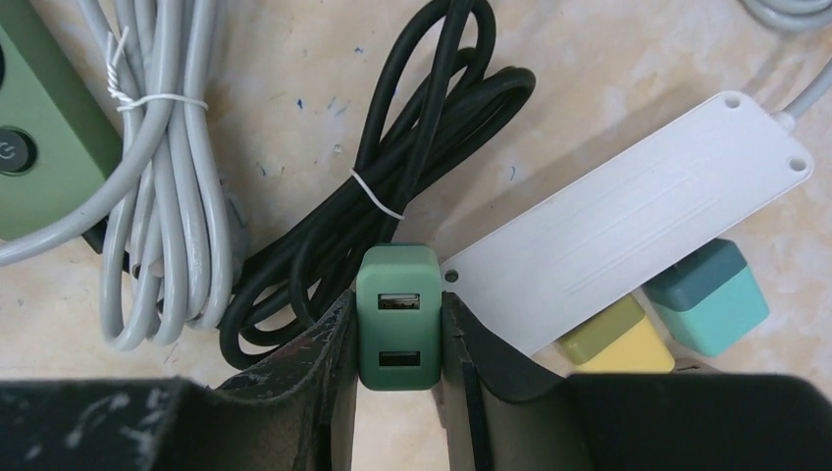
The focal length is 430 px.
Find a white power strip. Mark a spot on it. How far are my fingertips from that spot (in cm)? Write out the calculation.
Where the fingertips would meet: at (404, 297), depth ≈ 14.9 cm
White power strip: at (628, 235), depth ≈ 17.1 cm
Forward = object depth - fingertip depth = 17.1 - 14.9 = 2.2 cm
Right of the fingertips ≈ 9.0 cm
Down from the fingertips ≈ -2.1 cm
Straight-line distance = sqrt(forward^2 + right^2 + down^2) = sqrt(2.2^2 + 9.0^2 + (-2.1)^2) = 9.5 cm
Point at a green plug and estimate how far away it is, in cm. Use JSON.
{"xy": [396, 293], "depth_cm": 12.0}
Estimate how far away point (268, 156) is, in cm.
18.9
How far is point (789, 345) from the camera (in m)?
0.238
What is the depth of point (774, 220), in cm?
22.7
